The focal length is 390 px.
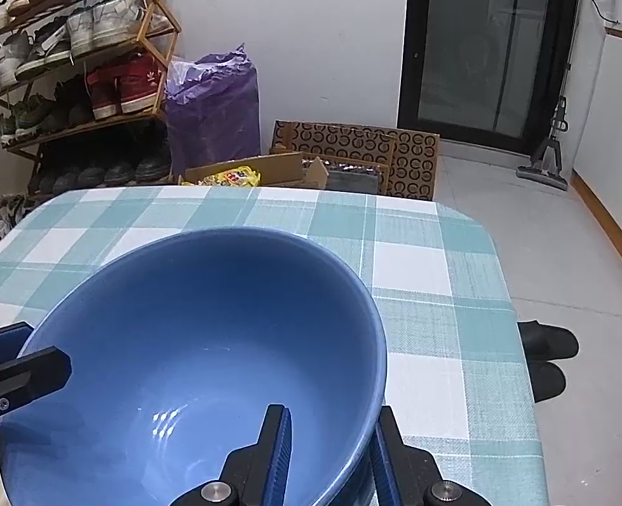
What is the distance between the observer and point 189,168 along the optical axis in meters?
0.96

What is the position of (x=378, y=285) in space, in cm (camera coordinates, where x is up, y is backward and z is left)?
(-3.0, -36.2, -6.3)

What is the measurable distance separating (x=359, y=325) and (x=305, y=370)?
5.0cm

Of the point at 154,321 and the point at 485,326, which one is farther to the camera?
the point at 485,326

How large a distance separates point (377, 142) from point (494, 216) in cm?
57.0

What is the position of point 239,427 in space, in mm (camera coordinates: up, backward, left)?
(-88, -184, 38)

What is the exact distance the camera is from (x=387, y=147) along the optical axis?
1114 mm

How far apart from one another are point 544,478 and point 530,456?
2.0 cm

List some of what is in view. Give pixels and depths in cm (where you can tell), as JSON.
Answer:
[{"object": "wooden shoe rack", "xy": [75, 67]}, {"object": "purple bag", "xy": [215, 105], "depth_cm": 88.0}]

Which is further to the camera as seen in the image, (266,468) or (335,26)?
(335,26)

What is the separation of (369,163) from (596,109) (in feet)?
4.03

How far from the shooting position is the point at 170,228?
0.45 meters

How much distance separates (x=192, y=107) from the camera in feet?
2.75

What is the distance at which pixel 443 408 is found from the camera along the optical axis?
0.25 m

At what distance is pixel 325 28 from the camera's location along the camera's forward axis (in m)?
0.98

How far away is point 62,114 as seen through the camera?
962mm

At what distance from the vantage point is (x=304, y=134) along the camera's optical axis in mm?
1137

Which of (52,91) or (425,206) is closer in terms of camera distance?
(425,206)
